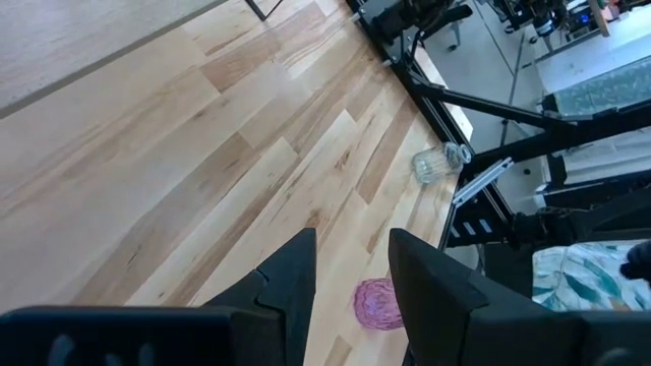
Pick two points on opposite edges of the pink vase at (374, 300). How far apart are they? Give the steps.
Actual size: about 6.9 cm
Edge pixels: (369, 279), (381, 329)
Size in the image = sqrt((381 - 369)^2 + (329 - 279)^2) = 51 px
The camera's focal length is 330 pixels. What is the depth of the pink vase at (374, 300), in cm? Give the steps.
Distance = focal length * actual size / size in the image = 330 * 6.9 / 51 = 44.6 cm
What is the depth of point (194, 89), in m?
0.378
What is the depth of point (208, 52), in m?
0.402
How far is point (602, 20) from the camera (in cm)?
482.2
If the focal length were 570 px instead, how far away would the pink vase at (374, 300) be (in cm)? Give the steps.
Distance = focal length * actual size / size in the image = 570 * 6.9 / 51 = 77.1 cm
